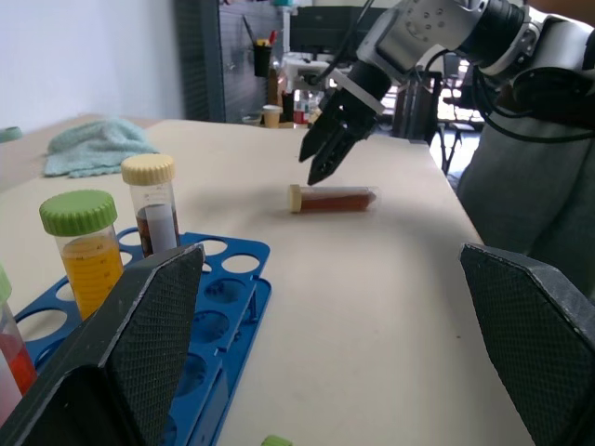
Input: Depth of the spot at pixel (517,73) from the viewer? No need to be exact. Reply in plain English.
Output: Looking through the camera, the spot at pixel (517,73) is about 36 cm away.
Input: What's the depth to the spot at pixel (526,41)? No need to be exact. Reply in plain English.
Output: The distance between the lens and the spot at pixel (526,41) is 34 cm.
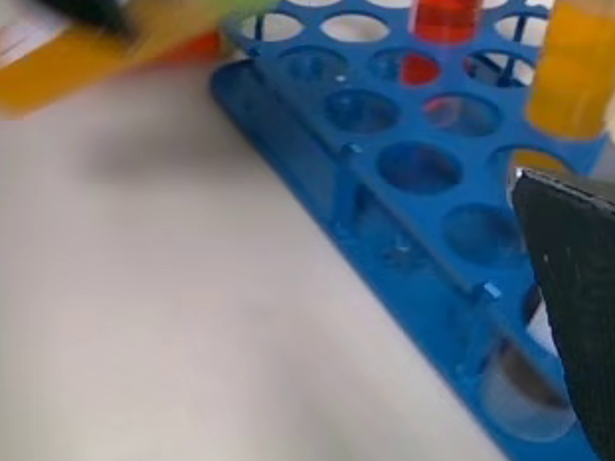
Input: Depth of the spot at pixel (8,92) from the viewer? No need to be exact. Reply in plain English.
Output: Looking through the camera, the spot at pixel (8,92) is about 23 cm away.
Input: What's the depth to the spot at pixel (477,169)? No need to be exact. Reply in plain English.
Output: The distance between the lens and the spot at pixel (477,169) is 26 cm.
